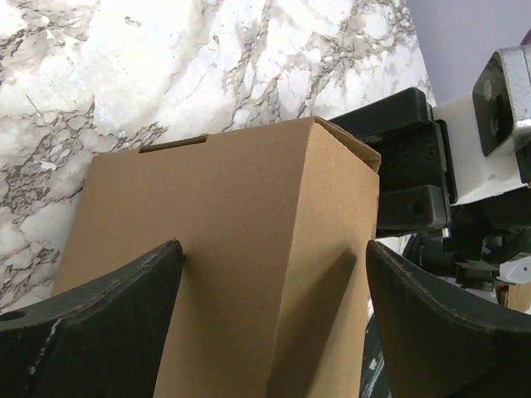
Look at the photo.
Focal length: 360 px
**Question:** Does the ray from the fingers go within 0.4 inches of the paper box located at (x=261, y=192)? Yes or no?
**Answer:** no

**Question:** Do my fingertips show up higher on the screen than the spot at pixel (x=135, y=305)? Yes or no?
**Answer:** Yes.

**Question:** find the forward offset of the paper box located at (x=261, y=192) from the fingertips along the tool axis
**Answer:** Around 1.0 centimeters to go.

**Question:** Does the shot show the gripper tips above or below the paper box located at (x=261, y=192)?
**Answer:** The gripper tips appear below the paper box located at (x=261, y=192) in the shot.

